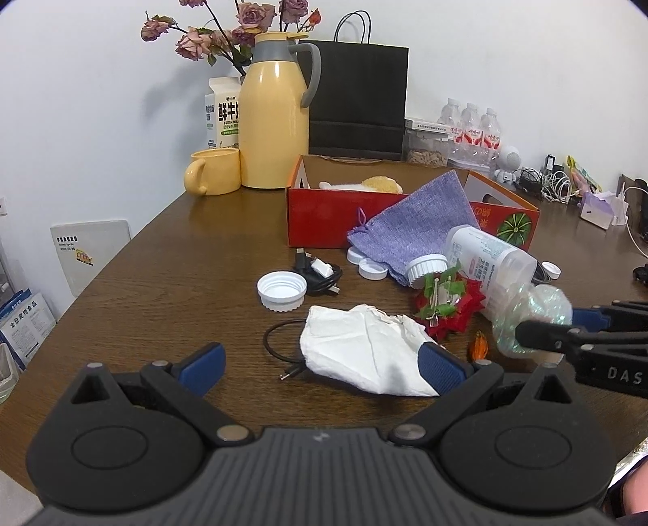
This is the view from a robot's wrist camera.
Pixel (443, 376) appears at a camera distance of 10.8cm.
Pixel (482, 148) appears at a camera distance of 70.5cm.
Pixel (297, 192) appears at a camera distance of 30.7cm.
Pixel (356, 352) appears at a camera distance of 18.1cm.
